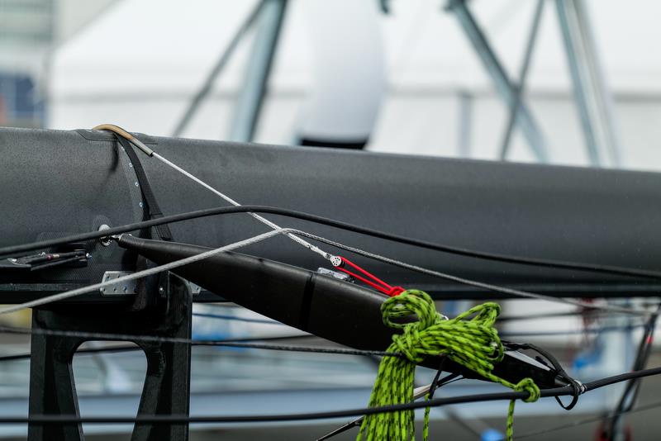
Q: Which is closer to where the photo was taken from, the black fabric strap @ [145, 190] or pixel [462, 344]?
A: pixel [462, 344]
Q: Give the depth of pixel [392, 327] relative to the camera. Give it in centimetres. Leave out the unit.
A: 153.4
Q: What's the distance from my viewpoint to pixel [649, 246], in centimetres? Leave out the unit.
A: 210.9
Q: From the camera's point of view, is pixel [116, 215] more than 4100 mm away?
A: no
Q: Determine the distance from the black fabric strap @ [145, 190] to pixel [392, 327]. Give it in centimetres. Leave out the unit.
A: 41.5
